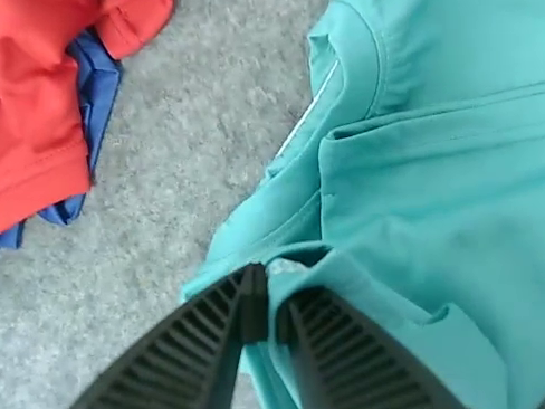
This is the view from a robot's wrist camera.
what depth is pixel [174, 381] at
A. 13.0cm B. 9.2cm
B. 9.2cm
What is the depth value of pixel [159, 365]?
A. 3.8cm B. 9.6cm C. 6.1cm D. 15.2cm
B. 9.6cm
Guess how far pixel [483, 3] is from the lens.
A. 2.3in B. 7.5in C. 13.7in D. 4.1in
B. 7.5in
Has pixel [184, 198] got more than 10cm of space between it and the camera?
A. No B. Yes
B. Yes
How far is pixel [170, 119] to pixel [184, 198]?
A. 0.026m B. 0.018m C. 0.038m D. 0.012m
C. 0.038m
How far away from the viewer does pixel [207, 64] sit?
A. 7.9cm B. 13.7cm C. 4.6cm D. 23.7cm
D. 23.7cm
